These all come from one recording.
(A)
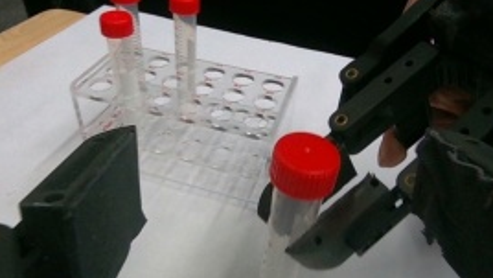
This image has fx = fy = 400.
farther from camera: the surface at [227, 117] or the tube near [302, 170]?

the surface at [227, 117]

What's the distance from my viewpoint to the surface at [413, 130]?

7.2 inches

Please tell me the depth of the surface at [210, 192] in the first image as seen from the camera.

12.4 inches

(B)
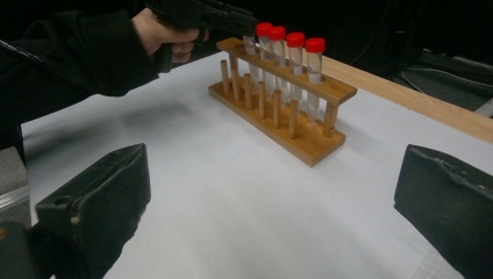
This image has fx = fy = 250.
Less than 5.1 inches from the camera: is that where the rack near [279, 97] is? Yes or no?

no

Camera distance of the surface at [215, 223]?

10.4 inches

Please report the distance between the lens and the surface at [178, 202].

11.3 inches

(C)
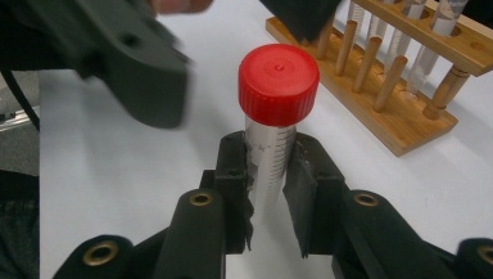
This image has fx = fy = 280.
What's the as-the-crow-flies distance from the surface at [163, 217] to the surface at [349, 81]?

8.8 inches

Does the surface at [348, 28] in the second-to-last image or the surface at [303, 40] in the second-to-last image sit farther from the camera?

the surface at [348, 28] in the second-to-last image

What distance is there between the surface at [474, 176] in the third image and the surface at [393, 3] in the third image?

6.5 inches

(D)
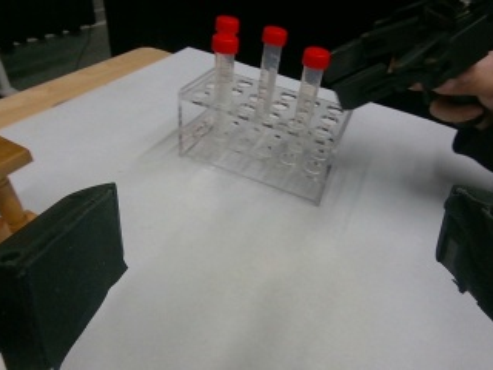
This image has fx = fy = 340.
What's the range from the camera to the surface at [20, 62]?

72.8 inches

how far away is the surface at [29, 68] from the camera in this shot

71.1 inches

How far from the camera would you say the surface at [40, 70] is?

71.2 inches

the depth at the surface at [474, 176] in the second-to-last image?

9.4 inches

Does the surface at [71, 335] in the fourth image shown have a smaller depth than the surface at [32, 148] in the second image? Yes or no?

yes

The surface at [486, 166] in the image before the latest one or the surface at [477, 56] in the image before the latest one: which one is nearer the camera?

the surface at [477, 56] in the image before the latest one

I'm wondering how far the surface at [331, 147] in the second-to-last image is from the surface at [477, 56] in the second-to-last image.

4.8 inches

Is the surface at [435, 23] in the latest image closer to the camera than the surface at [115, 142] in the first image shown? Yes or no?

no

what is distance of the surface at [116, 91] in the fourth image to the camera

17.7 inches

